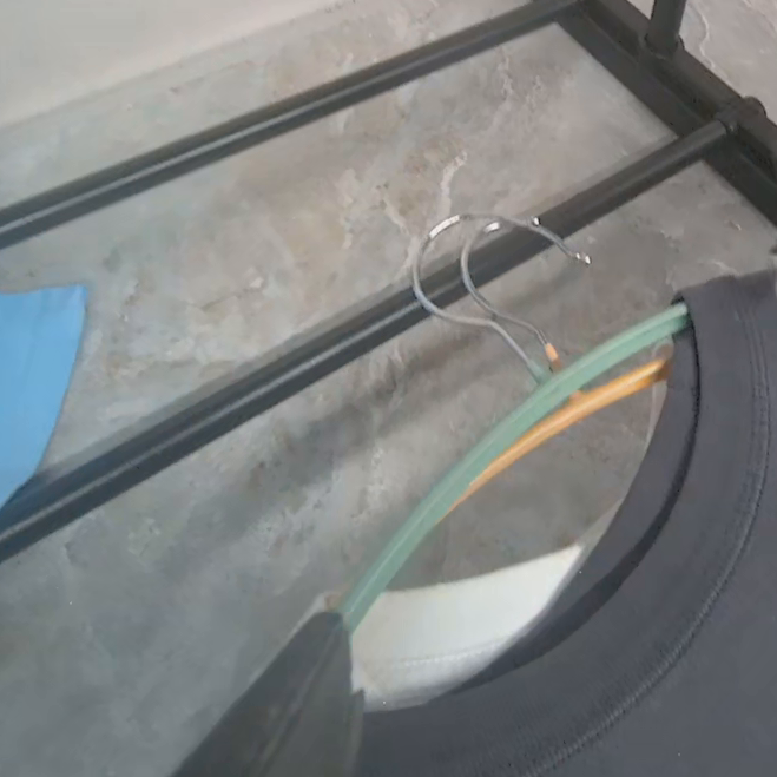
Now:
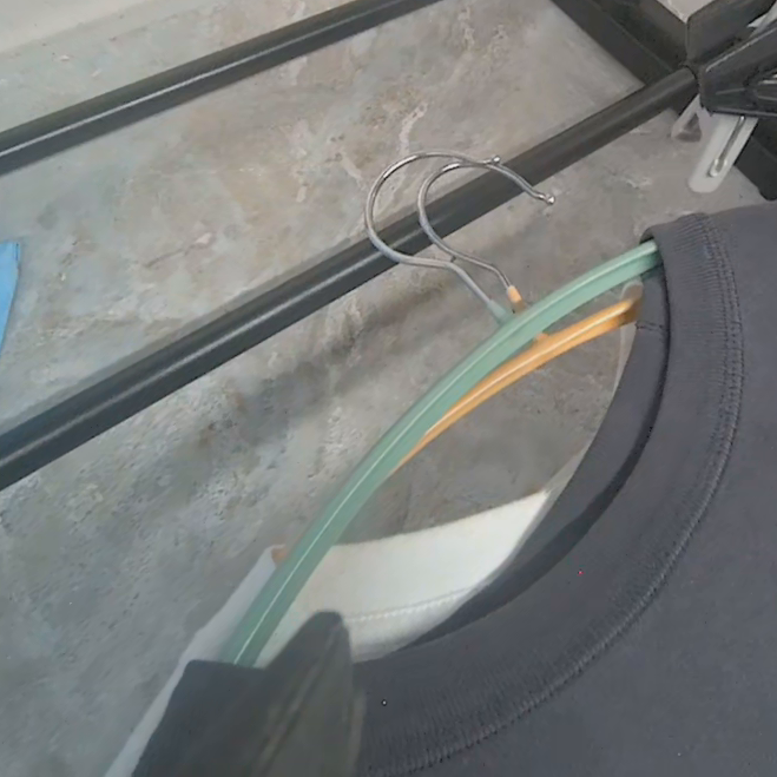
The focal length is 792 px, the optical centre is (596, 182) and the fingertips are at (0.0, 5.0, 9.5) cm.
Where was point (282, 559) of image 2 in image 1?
[333, 604]
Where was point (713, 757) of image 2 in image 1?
out of view
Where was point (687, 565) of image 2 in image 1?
[714, 623]
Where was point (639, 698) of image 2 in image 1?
[667, 751]
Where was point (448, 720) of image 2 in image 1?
[487, 767]
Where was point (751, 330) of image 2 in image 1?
out of view
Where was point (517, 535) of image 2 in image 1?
[553, 586]
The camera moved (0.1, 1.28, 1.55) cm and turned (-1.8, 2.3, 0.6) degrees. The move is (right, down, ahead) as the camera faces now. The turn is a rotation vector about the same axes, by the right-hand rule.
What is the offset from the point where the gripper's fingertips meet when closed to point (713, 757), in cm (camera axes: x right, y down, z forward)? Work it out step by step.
Match in image 1: out of view, so can't triangulate
Estimated depth ~ 19.1 cm
Right of the camera ~ 2.9 cm
Down from the camera ~ 13.0 cm
Offset = (right, down, depth) - fingertips = (2.9, 13.0, 19.1) - (0.0, 5.0, 9.5) = (2.9, 8.0, 9.6) cm
Would closing now pinch that exact spot? no
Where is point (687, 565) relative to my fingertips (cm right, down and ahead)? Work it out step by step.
Match in image 1: (714, 623)
Lens distortion: small, but non-square pixels can throw off triangulation
Estimated depth ~ 21.5 cm
Right of the camera ~ 2.5 cm
Down from the camera ~ 9.7 cm
Offset = (right, down, depth) - fingertips = (2.5, 9.7, 21.5) - (0.0, 5.0, 9.5) = (2.5, 4.7, 12.0) cm
Would closing now pinch that exact spot? no
